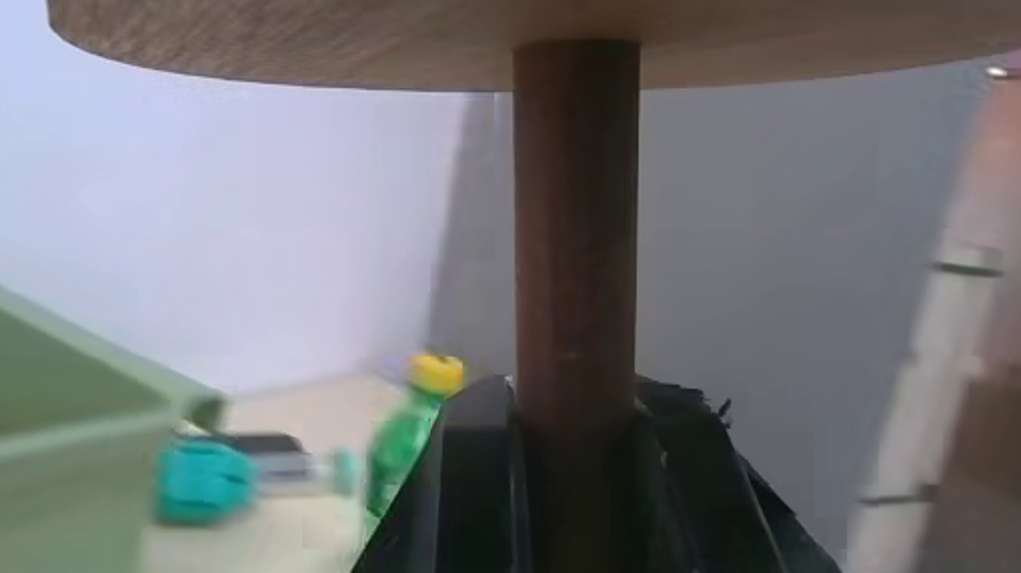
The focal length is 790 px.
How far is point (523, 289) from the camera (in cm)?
8.1
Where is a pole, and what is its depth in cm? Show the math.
Pixel: (575, 347)
Edge pixels: (521, 421), (627, 421)
Apparent span = 627 - 521 = 106 px
True span: about 1.1 cm
Depth = focal length * true span / apparent span = 790 * 1.1 / 106 = 8.2 cm
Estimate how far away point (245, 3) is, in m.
0.062
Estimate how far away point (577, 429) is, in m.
0.079
